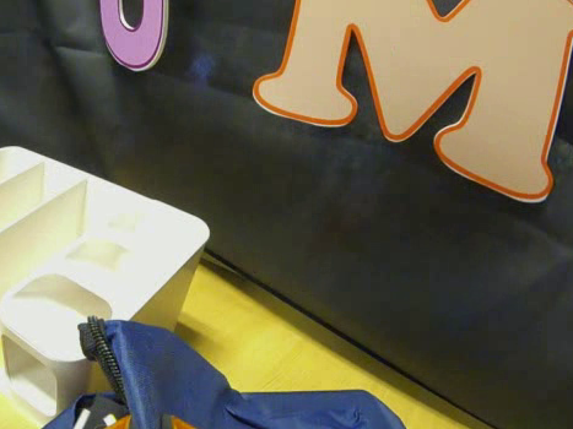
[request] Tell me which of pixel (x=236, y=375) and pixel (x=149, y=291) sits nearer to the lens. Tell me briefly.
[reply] Pixel (x=149, y=291).
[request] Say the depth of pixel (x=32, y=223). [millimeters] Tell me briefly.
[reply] Roughly 364 mm.
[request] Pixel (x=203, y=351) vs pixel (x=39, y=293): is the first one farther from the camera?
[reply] Yes
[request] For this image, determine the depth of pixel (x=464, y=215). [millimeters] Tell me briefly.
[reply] Close to 448 mm.
